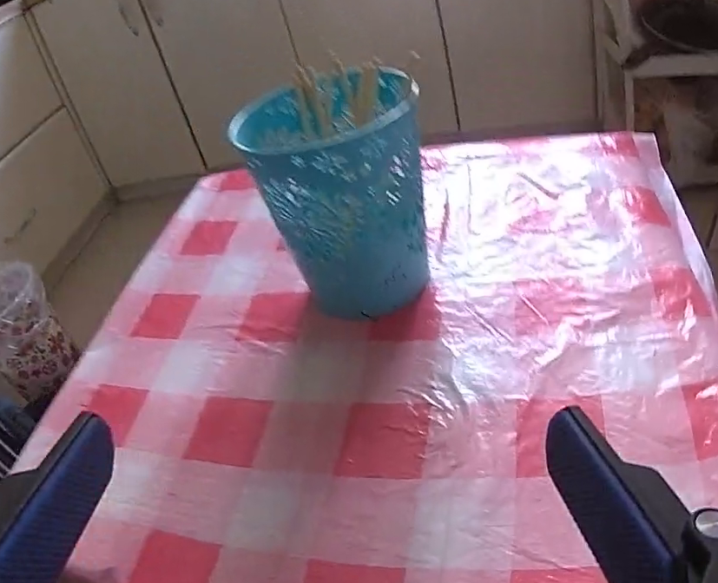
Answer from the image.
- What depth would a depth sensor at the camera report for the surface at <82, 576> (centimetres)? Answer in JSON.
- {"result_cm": 27.8}
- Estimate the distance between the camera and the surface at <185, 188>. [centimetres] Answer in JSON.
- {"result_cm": 158.2}
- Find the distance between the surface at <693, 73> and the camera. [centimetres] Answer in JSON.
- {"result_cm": 86.6}
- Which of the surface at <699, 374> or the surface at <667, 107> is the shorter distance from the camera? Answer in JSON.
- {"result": "surface at <699, 374>"}
